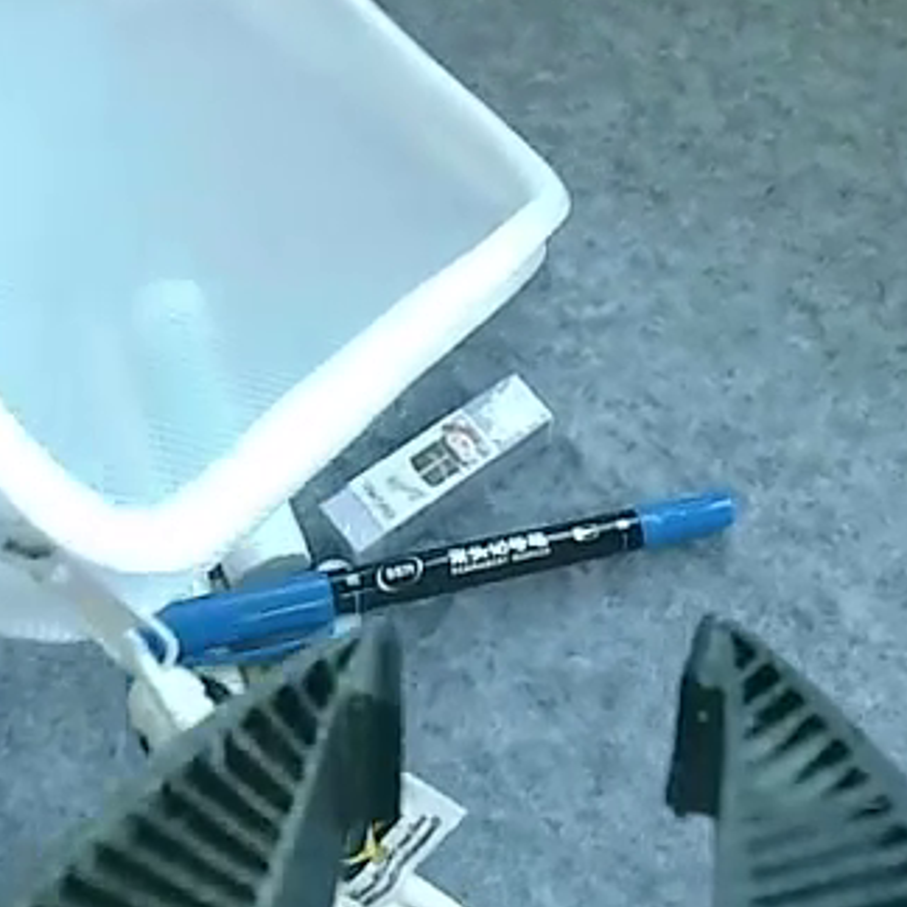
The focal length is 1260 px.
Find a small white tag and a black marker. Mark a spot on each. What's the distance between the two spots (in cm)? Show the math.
Small white tag: pixel (438, 457), depth ≈ 30.3 cm
Black marker: pixel (533, 550), depth ≈ 29.5 cm
Offset across the image ≈ 3.1 cm
Depth offset = 30.3 - 29.5 = 0.8 cm
Distance = √(offset across the image² + depth offset²) = √(3.1² + 0.8²) = 3.2 cm
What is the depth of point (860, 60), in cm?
38.7
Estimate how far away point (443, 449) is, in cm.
30.4
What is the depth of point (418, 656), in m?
0.296
